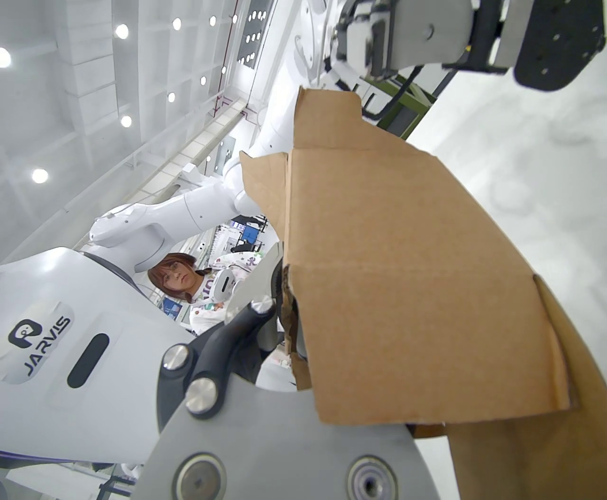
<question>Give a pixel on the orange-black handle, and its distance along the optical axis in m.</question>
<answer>This photo doesn't show any orange-black handle.</answer>
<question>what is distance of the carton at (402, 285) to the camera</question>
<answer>Approx. 0.06 m.</answer>
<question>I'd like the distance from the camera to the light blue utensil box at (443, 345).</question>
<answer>There isn't a light blue utensil box in this view.</answer>
